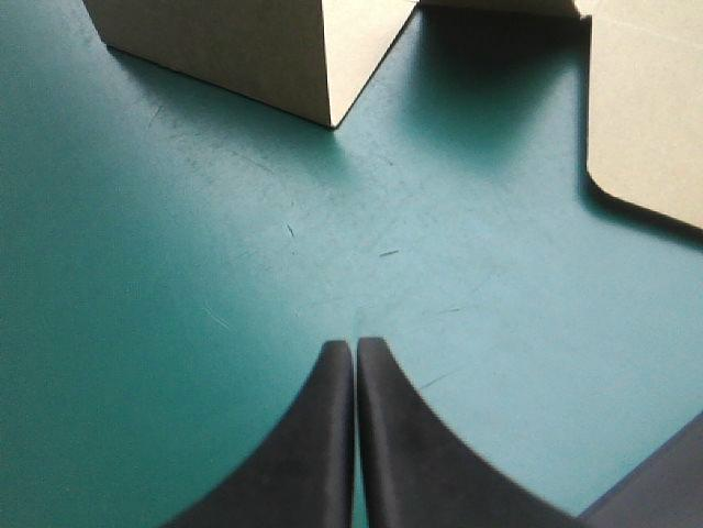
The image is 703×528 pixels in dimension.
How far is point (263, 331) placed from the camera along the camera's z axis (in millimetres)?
251

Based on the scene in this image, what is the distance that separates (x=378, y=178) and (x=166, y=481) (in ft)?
0.552

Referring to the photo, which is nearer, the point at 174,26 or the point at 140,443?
the point at 140,443

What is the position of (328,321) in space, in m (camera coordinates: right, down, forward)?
(-0.008, 0.039, 0.248)

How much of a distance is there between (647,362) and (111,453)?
8.90 inches

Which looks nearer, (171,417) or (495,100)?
(171,417)

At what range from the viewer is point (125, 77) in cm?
34.4

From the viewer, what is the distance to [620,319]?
0.753 feet

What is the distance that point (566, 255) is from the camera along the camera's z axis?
24.6cm

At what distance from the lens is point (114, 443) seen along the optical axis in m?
0.237

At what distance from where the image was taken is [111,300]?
271mm

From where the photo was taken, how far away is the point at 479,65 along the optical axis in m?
0.305

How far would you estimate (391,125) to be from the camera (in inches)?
11.61

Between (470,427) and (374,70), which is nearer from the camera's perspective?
(470,427)

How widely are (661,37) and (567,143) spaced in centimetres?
8.6

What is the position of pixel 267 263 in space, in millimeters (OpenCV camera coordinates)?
(-39, 13, 267)

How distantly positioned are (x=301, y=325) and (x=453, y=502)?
0.191m
